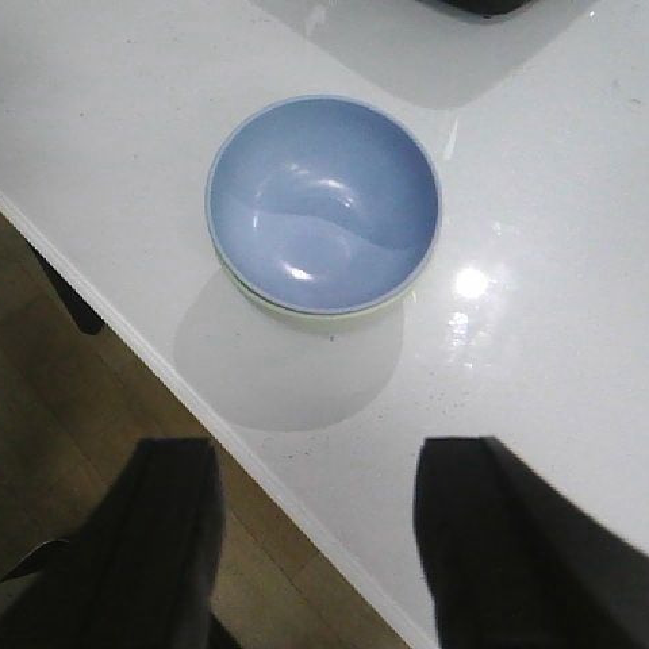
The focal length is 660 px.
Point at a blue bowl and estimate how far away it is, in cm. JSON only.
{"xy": [323, 195], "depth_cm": 43.9}
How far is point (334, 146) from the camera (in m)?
0.421
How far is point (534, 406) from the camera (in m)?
0.392
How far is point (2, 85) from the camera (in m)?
0.527
